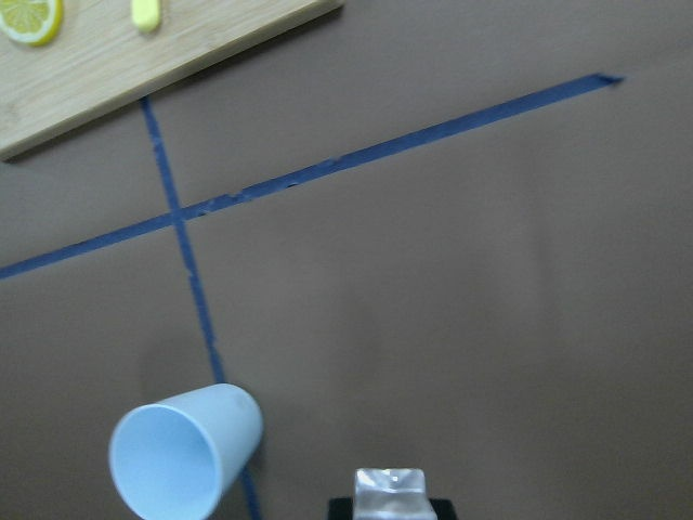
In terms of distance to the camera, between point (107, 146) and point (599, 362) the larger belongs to point (107, 146).
